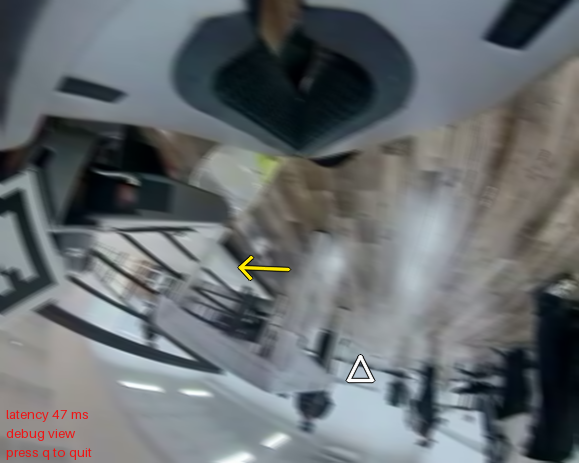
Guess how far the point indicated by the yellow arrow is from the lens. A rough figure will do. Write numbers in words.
one thousand six hundred eighty-seven millimetres

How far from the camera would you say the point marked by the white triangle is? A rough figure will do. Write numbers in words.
five thousand one hundred thirteen millimetres

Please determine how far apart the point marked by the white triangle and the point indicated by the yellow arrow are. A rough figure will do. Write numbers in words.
five thousand eight hundred forty-six millimetres

